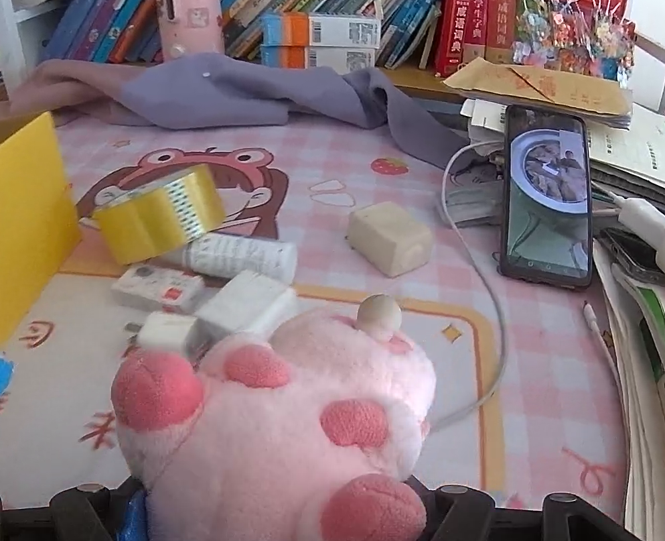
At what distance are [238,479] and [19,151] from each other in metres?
0.30

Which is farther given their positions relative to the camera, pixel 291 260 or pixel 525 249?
pixel 525 249

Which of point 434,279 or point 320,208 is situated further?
point 320,208

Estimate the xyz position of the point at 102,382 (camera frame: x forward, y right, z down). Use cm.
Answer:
(27.0, -13.7, 6.5)

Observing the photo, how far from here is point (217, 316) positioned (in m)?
0.28

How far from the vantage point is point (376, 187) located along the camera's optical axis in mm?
467

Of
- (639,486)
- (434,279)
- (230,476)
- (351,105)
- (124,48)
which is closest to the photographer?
(230,476)

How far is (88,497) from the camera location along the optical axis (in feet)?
0.27

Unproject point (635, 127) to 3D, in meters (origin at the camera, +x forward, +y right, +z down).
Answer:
(0.425, 0.309, -0.154)

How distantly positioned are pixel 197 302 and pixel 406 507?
0.875 feet

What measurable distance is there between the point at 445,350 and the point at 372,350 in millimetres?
195

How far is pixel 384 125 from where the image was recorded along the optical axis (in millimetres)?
585

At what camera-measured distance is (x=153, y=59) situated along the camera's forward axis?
27.29 inches

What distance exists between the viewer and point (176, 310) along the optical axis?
0.31 m

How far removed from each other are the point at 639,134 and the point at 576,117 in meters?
0.09

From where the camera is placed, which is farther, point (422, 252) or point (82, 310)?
point (422, 252)

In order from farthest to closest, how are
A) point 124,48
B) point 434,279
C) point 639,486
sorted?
point 124,48, point 434,279, point 639,486

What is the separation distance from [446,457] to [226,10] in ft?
2.13

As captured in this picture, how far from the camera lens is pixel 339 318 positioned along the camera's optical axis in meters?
0.13

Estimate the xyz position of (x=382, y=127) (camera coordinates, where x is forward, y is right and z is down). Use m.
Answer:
(0.581, 0.061, -0.171)

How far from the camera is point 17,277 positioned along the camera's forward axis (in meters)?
0.30

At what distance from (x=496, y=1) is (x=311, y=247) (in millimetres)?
508

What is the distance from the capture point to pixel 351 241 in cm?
38.4
